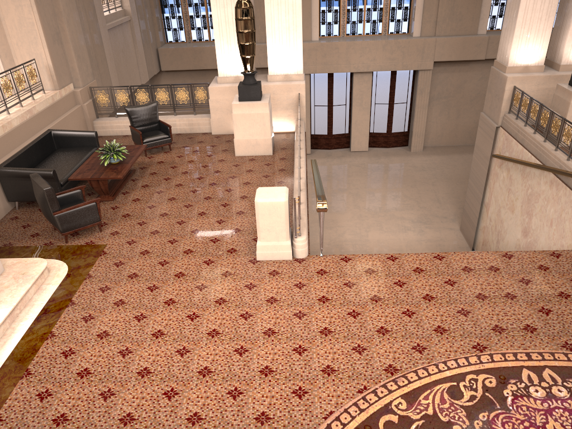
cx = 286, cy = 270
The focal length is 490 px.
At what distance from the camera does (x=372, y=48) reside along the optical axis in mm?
15511

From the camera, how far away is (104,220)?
7.21 metres

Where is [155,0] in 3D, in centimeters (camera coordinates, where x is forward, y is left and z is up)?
(1535, 409, 843)

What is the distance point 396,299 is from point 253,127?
497 cm

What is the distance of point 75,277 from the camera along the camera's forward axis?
5.96 metres

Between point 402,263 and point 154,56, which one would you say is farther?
point 154,56

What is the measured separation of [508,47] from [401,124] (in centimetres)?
762

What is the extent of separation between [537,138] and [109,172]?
7.27 meters

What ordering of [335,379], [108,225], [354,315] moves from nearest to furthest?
[335,379] < [354,315] < [108,225]

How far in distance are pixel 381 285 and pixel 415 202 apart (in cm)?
911

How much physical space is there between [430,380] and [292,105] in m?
7.21

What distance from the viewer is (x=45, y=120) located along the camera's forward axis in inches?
350

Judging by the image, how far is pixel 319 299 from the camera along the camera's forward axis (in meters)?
5.40

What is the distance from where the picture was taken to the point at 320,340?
15.9 ft

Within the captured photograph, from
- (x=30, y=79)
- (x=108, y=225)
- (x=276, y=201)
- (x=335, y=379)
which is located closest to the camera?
(x=335, y=379)

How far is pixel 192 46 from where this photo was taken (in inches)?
623

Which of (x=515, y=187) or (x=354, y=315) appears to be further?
(x=515, y=187)

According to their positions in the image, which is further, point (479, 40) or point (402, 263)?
point (479, 40)

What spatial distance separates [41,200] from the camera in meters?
6.33

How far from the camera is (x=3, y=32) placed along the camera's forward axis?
31.6 ft

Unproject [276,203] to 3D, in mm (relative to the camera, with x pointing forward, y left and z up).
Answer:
(5699, 107, 787)

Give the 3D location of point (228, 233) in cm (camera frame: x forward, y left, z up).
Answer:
(672, 78, 51)

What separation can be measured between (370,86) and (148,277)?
1292 cm
